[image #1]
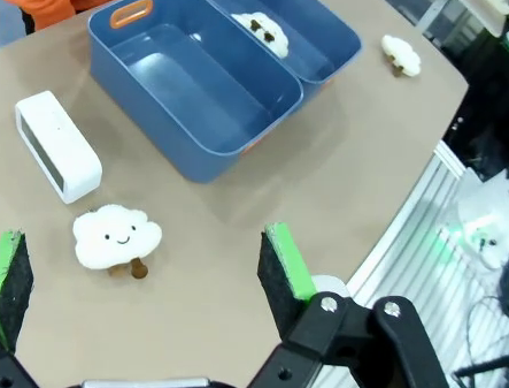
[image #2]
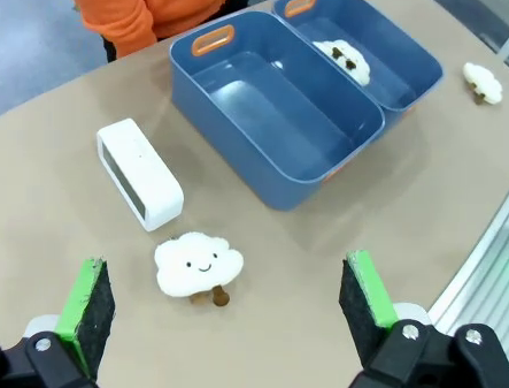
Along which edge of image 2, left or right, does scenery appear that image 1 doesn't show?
Left.
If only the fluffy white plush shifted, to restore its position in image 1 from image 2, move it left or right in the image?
Left.
